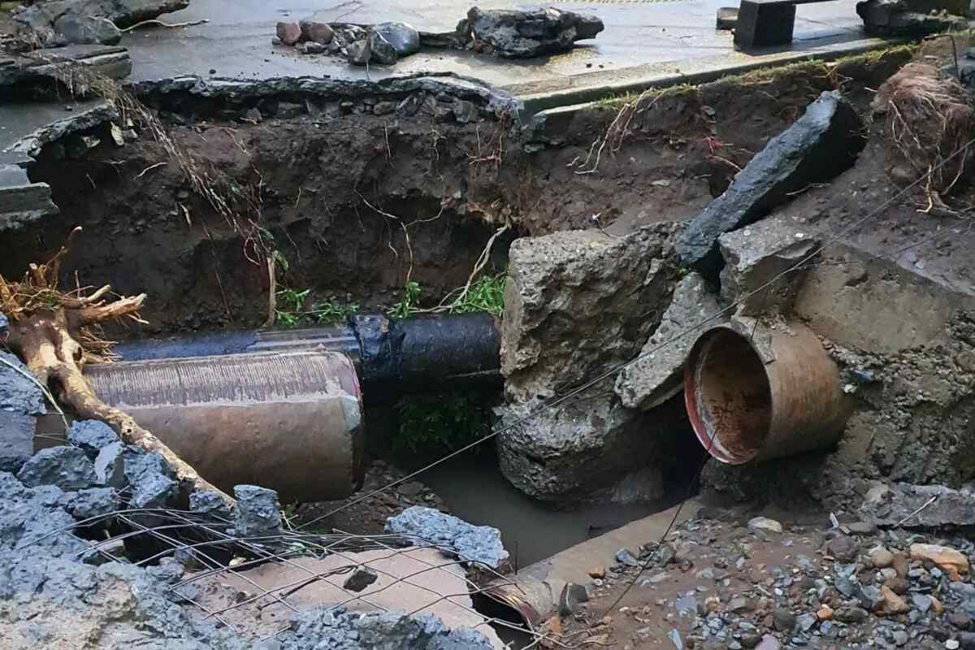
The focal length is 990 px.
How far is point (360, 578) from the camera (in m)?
2.660
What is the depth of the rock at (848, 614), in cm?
371.1
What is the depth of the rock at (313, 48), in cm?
635.4
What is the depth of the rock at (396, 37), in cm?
638.3
